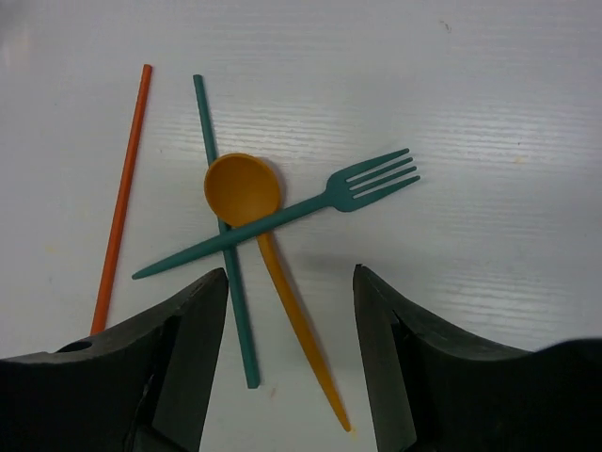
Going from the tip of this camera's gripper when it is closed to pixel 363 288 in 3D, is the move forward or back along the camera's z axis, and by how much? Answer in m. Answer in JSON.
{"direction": "back", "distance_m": 0.025}

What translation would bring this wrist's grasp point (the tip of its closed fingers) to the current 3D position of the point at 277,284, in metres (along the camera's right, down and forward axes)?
(-0.009, 0.012, 0.061)

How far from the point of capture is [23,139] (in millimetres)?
239

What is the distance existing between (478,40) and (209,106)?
14.5 cm

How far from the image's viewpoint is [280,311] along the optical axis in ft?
0.72

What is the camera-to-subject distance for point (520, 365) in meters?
0.04

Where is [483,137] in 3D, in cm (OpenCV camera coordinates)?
(9.1, -4.6, 18.5)

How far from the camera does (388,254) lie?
0.20m

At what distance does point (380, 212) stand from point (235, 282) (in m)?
0.09

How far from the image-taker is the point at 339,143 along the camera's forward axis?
0.20 m

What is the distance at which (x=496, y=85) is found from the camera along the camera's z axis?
0.18m

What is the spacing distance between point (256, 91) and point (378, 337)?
0.16 m

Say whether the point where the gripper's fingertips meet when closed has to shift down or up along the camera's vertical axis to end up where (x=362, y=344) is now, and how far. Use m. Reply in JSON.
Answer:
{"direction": "down", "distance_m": 0.021}

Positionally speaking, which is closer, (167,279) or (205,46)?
(205,46)

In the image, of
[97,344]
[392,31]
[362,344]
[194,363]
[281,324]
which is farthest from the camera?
[281,324]

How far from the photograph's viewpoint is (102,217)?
0.23 metres

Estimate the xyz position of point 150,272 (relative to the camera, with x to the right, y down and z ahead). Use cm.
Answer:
(-9.5, 2.7, 23.1)

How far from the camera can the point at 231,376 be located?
0.23 m

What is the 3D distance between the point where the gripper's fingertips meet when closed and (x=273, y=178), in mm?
68

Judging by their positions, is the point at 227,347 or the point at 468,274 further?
the point at 227,347

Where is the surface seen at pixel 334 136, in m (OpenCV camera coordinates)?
(0.017, -0.050, 0.200)

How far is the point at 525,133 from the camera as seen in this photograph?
7.15 inches

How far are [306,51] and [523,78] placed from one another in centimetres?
10.9

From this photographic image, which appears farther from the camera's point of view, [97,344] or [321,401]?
[321,401]

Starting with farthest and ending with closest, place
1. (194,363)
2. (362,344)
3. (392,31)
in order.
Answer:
1. (392,31)
2. (362,344)
3. (194,363)

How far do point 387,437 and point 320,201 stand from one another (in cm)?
12.9

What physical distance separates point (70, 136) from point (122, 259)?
8.4 centimetres
